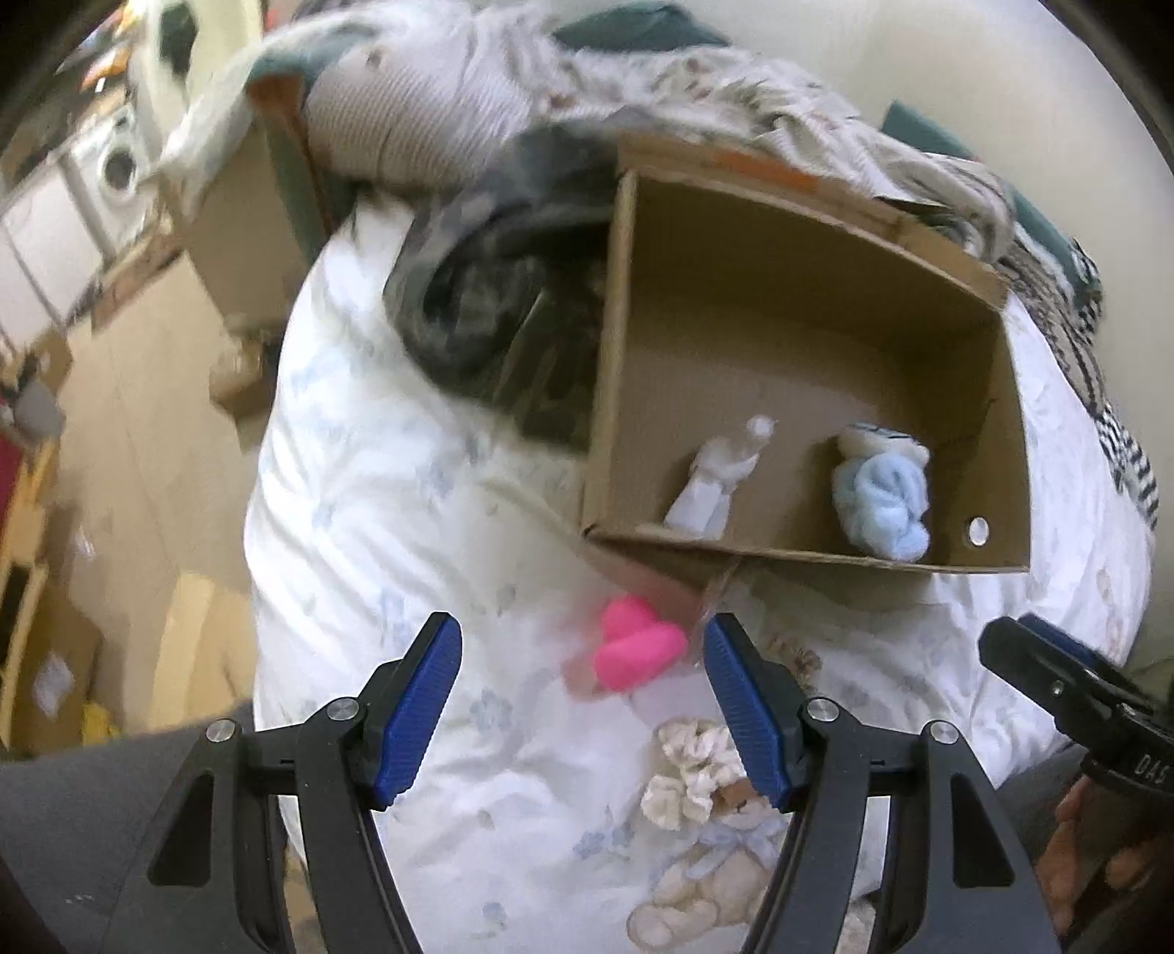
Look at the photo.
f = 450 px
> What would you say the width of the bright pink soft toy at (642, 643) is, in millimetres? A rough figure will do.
Something like 35 mm.
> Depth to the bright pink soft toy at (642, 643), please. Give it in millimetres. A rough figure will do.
193 mm, roughly.
